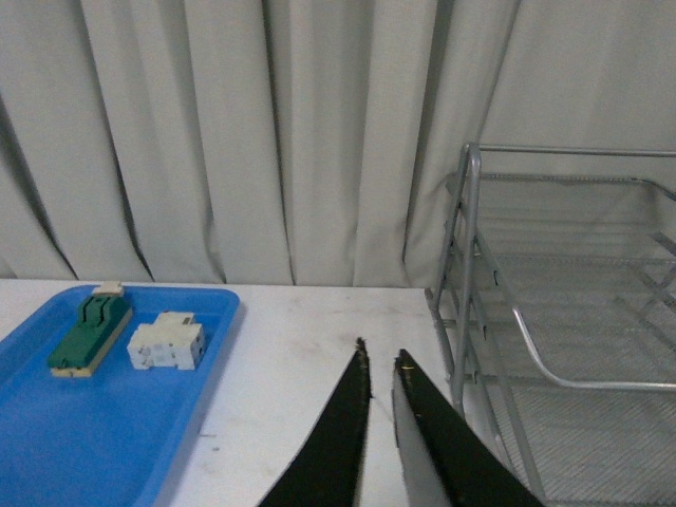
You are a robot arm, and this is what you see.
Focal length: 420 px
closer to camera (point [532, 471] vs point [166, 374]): Point [532, 471].
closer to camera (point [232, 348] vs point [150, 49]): Point [150, 49].
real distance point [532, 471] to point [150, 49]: 20.5 inches.
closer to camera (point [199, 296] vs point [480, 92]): Point [480, 92].
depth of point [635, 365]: 18.8 inches.
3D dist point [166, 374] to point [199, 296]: 5.0 inches.
